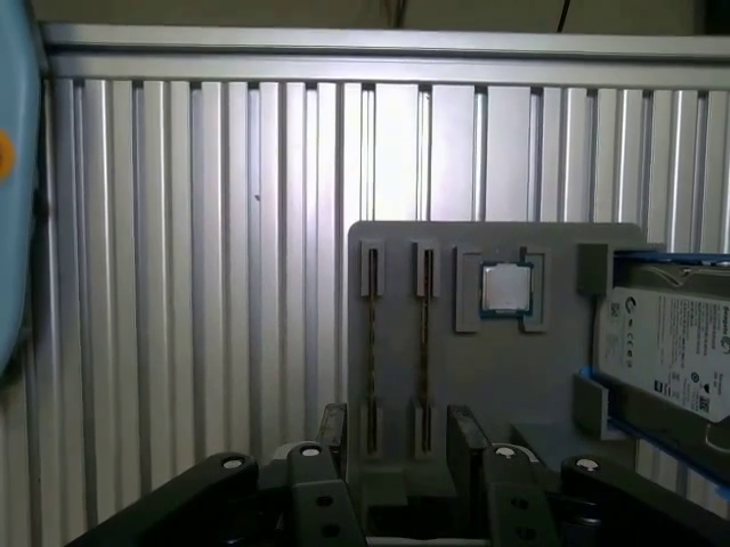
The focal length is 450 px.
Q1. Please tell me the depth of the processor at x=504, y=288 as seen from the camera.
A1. The distance from the camera to the processor at x=504, y=288 is 30.1 cm.

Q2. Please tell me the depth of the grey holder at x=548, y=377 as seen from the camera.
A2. The distance from the camera to the grey holder at x=548, y=377 is 31.6 cm.

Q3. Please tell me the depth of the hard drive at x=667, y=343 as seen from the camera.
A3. The distance from the camera to the hard drive at x=667, y=343 is 24.0 cm.

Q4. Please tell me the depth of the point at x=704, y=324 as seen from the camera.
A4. The distance from the camera to the point at x=704, y=324 is 21.5 cm.

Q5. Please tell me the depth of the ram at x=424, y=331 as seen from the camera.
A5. The distance from the camera to the ram at x=424, y=331 is 31.0 cm.

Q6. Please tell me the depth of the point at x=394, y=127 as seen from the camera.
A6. The distance from the camera to the point at x=394, y=127 is 31.2 cm.

